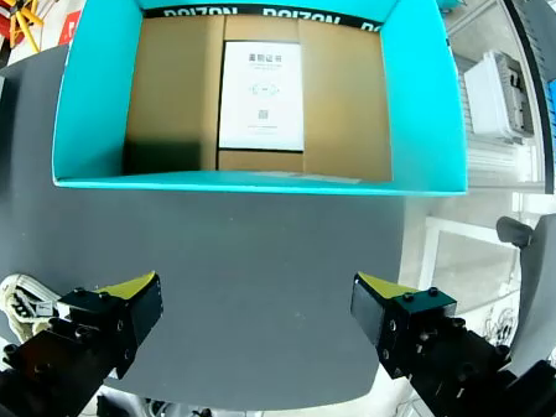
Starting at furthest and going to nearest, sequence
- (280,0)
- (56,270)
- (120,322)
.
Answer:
(56,270)
(280,0)
(120,322)

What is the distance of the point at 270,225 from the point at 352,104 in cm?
20.9

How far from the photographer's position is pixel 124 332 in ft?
0.240

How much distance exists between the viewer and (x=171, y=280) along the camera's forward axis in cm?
34.8

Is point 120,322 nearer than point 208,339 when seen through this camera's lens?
Yes

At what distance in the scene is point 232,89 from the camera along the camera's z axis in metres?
0.333

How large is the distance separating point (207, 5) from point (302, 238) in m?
0.368

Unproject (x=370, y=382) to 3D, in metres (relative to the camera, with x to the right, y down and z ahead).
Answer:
(0.184, 0.341, 0.402)

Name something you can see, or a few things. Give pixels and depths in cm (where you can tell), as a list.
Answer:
- shoe (24, 295)
- white printed sheet (260, 95): 33.7 cm
- shoebox (258, 187)

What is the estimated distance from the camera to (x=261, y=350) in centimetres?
37.1

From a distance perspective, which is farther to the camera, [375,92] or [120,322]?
[375,92]

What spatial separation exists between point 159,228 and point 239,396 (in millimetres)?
331

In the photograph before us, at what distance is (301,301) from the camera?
14.48 inches

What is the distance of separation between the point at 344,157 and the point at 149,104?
0.290 metres

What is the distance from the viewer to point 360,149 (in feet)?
1.160

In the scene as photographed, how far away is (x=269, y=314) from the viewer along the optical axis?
36.5 cm

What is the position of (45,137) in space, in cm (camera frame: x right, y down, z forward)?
(-40.2, -11.4, 30.7)

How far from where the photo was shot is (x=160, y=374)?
0.361 meters
